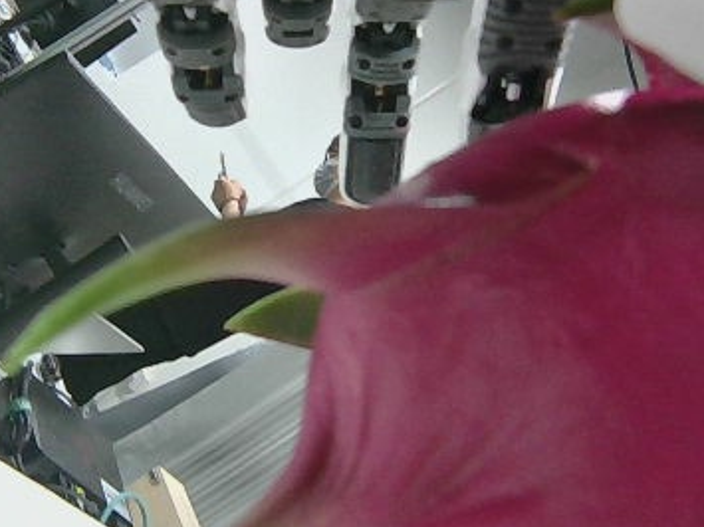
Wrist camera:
Of the surface at (389, 167) and the surface at (10, 100), the one in front from the camera's view is the surface at (389, 167).
The extra depth of the surface at (34, 244) over the surface at (589, 270) is 38 inches.
Depth-wise, of the surface at (546, 56) and the surface at (607, 238), the nearer is the surface at (607, 238).
A string stretched from the surface at (589, 270) to the surface at (546, 56) would measure 3 inches.
The segment joining the surface at (389, 167) and the surface at (10, 100) has a length of 29 inches.
The distance from the camera to the surface at (566, 173) is 5 inches.
Taking depth into account, the surface at (566, 173) and the surface at (34, 244) are 41 inches apart.
